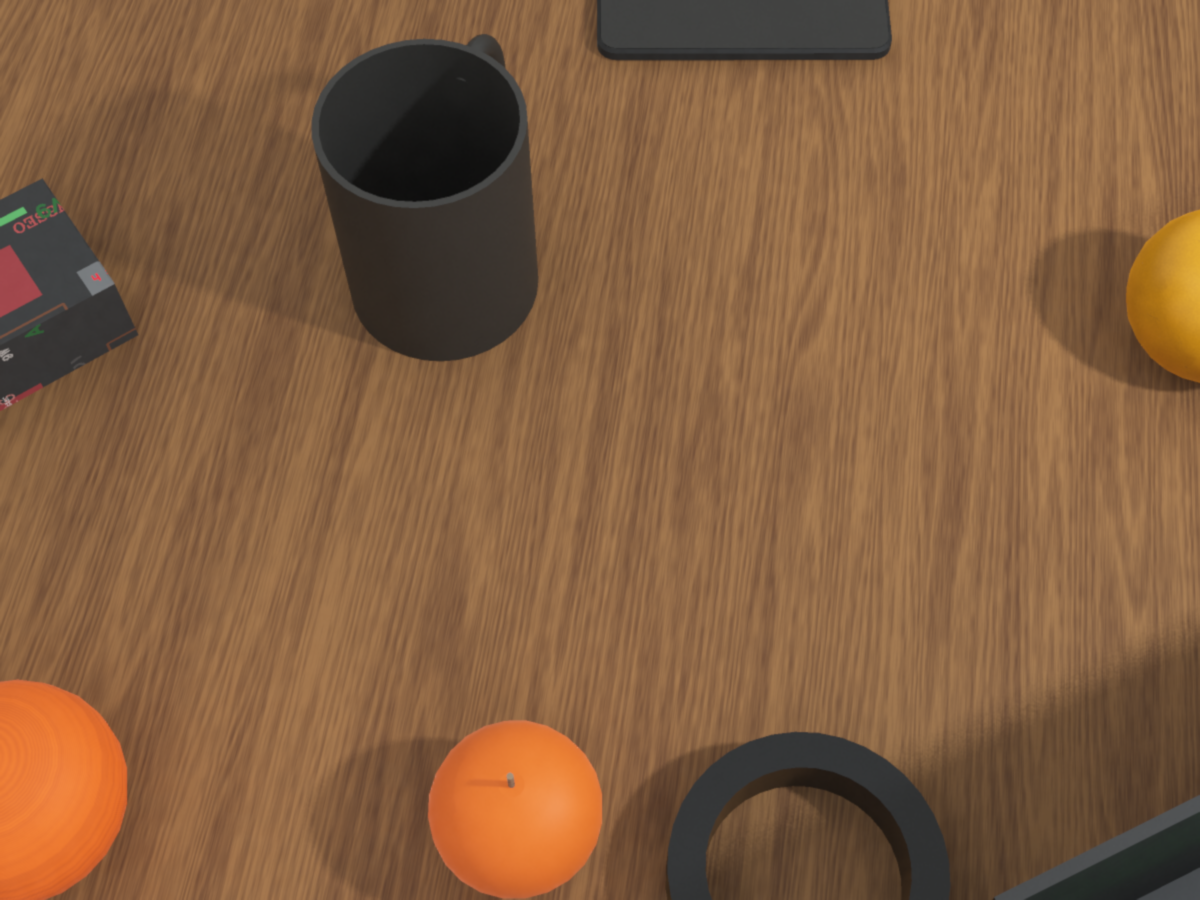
How far is the spot at (82, 736) from where the picture was taken? Tell me briefly.
Answer:
59.3 cm, roughly.
Which one is closer up, the spot at (1196, 66) or the spot at (452, 66)? Answer in a sentence.
Answer:
The spot at (452, 66) is nearer.
I'm wondering how far the mug at pixel (430, 150) is from the spot at (669, 846). Tell me briefly.
Answer:
Somewhere around 32.7 cm.
Do you think the spot at (453, 534) or the spot at (358, 47) is closer to the camera? Answer in a sentence.
Answer:
It looks like the spot at (453, 534) is nearer.
Need to know the nearer one: the mug at pixel (430, 150) or the spot at (669, 846). Tell me briefly.
Answer:
The spot at (669, 846), by the look of it.
Estimate how far from the lens the spot at (922, 821) is. Answer in a sentence.
Answer:
It's roughly 61.4 cm from the lens.
The spot at (453, 534) from the spot at (82, 736), distance? Tell me briefly.
Answer:
About 17.7 cm apart.
